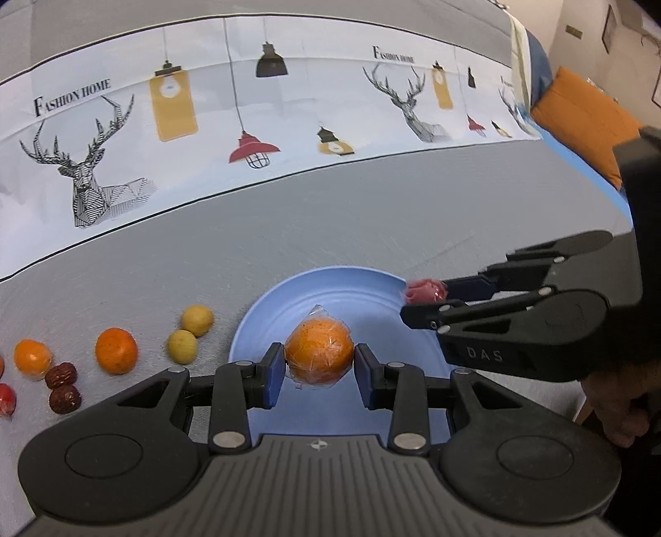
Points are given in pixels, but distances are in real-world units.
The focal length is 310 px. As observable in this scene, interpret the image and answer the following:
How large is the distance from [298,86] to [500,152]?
536 millimetres

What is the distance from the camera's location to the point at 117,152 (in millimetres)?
342

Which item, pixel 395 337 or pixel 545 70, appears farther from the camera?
pixel 545 70

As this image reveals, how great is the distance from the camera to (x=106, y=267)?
27.6 cm

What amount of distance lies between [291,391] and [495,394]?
0.578 feet

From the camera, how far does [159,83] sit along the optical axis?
34.7cm

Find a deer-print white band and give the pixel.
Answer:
(248, 124)

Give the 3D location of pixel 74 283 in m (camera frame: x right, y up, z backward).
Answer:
(-0.271, -0.009, -0.255)

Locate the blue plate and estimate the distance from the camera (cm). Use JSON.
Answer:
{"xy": [351, 289], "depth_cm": 28.8}

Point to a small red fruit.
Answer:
(5, 399)

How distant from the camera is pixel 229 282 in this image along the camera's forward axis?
0.29 m

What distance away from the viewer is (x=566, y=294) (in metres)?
0.12

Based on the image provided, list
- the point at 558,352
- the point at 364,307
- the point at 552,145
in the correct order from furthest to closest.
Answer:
the point at 552,145 > the point at 364,307 > the point at 558,352

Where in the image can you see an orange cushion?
(587,124)

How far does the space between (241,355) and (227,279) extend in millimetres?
96

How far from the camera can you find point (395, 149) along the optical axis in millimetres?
526

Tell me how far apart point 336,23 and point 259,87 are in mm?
221

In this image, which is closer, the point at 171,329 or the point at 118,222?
the point at 171,329

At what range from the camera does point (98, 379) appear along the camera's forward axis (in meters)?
0.20

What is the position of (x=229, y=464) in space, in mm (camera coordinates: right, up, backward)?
(-19, -38, -52)

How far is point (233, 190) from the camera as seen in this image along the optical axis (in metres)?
0.38
